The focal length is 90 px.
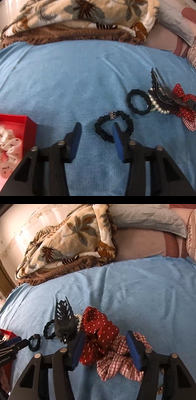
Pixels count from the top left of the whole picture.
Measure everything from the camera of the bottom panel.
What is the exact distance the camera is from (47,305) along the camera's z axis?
0.28 m

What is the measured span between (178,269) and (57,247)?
0.49 metres

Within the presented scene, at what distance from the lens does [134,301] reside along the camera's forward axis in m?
0.19

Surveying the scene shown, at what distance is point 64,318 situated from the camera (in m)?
0.16

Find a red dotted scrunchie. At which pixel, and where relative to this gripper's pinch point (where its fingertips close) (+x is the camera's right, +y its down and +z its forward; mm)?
[99, 326], offset (-9, -14, -11)

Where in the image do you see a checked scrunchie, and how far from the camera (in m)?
(118, 357), 0.104 m

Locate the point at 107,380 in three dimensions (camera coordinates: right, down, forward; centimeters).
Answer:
(1.2, 11.9, 10.4)

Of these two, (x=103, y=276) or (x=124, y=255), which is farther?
(x=124, y=255)

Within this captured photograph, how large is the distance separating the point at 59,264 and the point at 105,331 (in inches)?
15.92

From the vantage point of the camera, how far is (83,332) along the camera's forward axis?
0.11 meters

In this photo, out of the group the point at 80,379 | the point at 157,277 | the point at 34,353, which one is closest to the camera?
the point at 80,379

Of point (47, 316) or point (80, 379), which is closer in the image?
point (80, 379)

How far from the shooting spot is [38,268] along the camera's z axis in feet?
1.30

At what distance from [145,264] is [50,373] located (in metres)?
0.43

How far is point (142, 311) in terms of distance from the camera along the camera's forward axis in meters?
0.17

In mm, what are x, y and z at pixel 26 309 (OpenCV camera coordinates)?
(-323, 28, 320)

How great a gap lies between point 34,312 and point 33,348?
6.12 inches

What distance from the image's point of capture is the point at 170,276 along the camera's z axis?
0.699ft

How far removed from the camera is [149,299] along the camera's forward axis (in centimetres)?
18.4
